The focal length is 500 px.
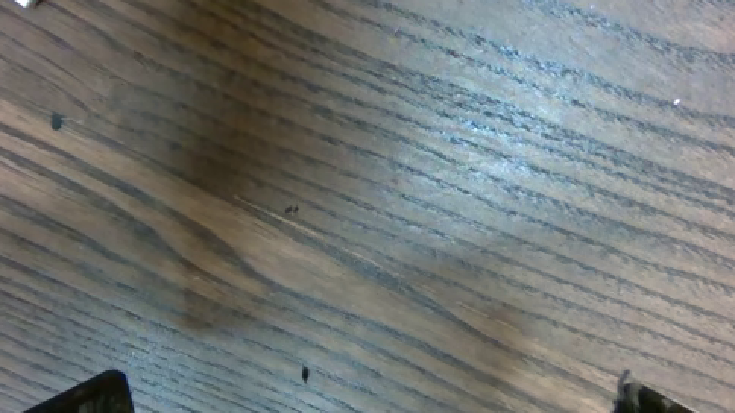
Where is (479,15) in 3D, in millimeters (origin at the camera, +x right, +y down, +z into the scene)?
(24, -41, 107)

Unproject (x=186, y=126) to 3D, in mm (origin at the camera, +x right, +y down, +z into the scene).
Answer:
(-39, -17, 107)

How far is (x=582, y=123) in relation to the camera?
0.370ft

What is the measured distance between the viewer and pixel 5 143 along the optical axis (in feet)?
0.344

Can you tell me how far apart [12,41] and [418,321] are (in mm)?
105

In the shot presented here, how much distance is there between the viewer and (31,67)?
103 millimetres

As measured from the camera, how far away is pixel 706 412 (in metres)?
0.131

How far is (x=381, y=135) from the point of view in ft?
0.362

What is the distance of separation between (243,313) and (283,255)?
1.7cm

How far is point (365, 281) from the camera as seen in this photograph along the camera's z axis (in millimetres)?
116

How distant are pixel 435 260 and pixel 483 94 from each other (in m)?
0.039

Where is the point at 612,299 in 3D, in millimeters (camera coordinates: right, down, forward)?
(62, 24, 122)

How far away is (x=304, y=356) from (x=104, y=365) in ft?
0.154

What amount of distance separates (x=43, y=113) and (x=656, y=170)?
13.8cm

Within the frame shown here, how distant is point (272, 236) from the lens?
113 mm

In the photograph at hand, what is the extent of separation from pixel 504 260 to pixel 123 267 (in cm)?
8.8

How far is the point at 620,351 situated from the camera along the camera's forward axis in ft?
0.411

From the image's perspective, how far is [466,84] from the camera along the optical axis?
10.9 cm
